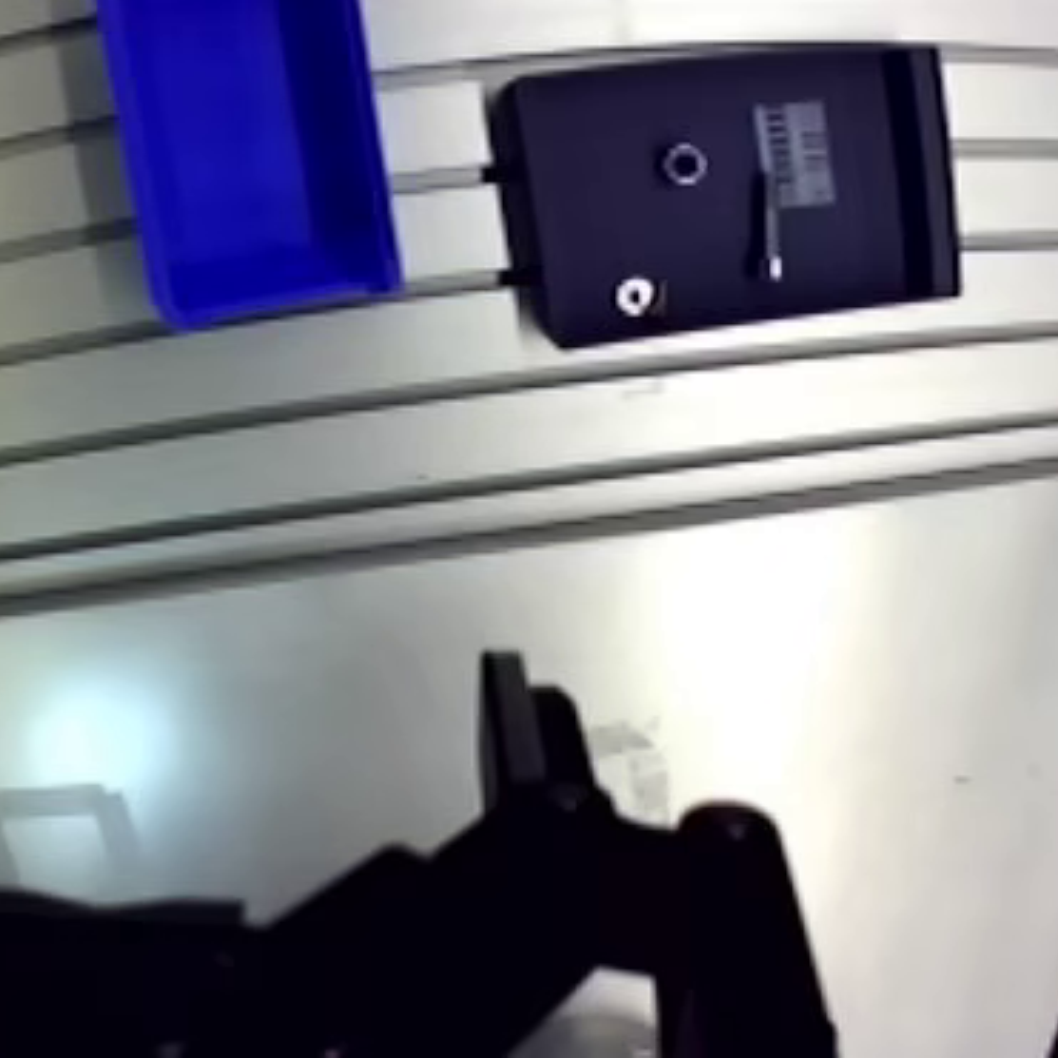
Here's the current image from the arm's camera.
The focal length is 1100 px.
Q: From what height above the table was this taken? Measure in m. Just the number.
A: 0.511
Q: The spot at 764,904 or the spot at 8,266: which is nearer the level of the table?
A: spot at 8,266
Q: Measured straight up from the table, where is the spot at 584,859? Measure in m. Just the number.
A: 0.412
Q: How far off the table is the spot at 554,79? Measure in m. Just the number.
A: 0.022
